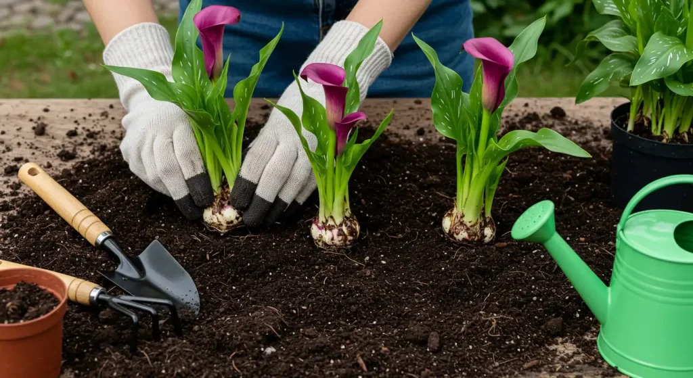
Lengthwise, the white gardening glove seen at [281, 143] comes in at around 9.2 inches.
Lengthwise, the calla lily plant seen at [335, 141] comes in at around 8.3 inches.
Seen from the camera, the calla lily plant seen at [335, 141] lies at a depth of 39.9 inches.
